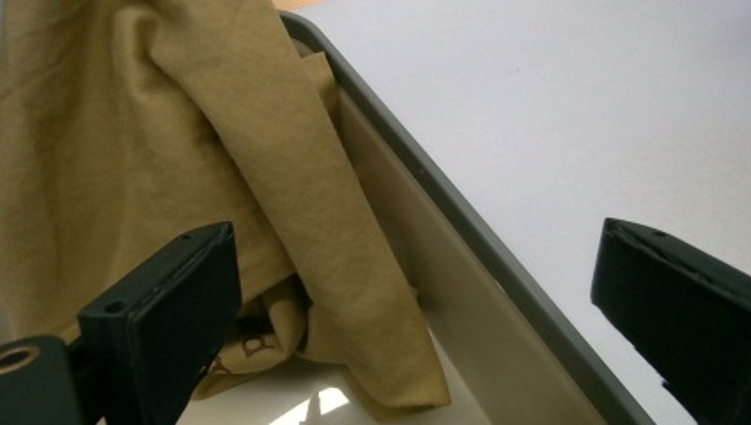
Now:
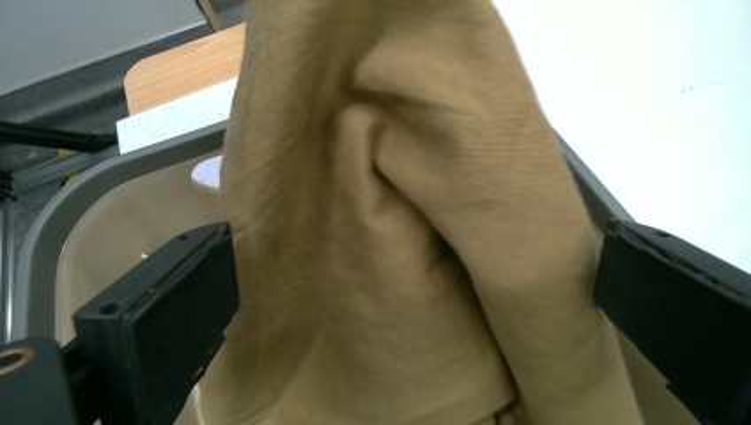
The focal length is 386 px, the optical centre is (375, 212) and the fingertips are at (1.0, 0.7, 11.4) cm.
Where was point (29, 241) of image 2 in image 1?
out of view
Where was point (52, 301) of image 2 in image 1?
out of view
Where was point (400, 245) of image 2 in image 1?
[166, 116]
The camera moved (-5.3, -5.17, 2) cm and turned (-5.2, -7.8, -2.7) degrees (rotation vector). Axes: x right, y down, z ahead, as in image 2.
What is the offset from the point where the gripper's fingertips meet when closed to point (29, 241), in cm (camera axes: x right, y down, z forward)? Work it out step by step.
Match in image 1: out of view, so can't triangulate
Estimated depth ≈ 13.5 cm
Right of the camera ≈ -12.3 cm
Down from the camera ≈ 1.0 cm
Offset = (right, down, depth) - fingertips = (-12.3, 1.0, 13.5) - (1.0, 0.7, 11.4) = (-13.3, 0.3, 2.1) cm
Between the fingers? no
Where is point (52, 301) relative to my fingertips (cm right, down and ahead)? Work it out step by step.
Match in image 1: out of view, so can't triangulate
Estimated depth ≈ 13.4 cm
Right of the camera ≈ -11.4 cm
Down from the camera ≈ 3.1 cm
Offset = (right, down, depth) - fingertips = (-11.4, 3.1, 13.4) - (1.0, 0.7, 11.4) = (-12.4, 2.4, 2.0) cm
Between the fingers? no
